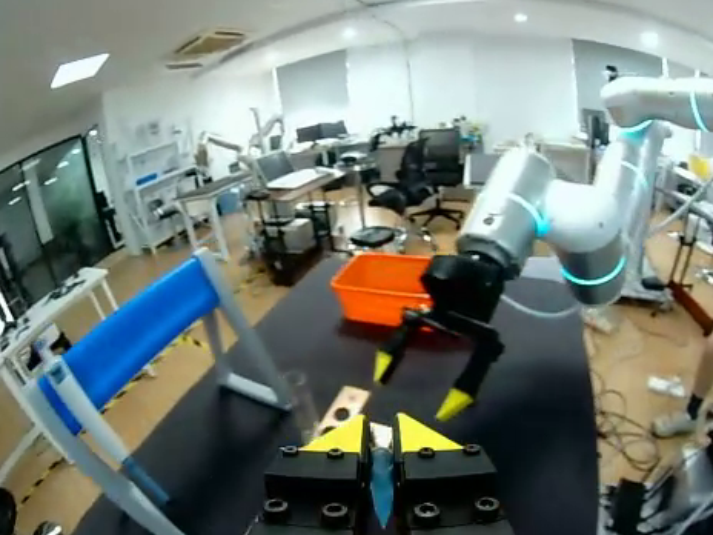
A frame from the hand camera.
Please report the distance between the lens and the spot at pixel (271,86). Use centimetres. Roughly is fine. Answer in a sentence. The spot at pixel (271,86) is at a depth of 567 cm.
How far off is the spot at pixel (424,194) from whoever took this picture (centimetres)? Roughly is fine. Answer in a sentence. Relative to the camera, the spot at pixel (424,194) sits at a depth of 258 cm.
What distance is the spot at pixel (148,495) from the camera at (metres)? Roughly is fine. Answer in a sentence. The spot at pixel (148,495) appears at a camera distance of 0.33 m.
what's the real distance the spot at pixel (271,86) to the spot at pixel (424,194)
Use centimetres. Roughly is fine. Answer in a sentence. The distance from the spot at pixel (271,86) to the spot at pixel (424,194) is 490 cm.
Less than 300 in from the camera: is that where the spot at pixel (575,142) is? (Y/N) Y.
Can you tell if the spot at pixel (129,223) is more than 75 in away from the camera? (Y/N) Y.
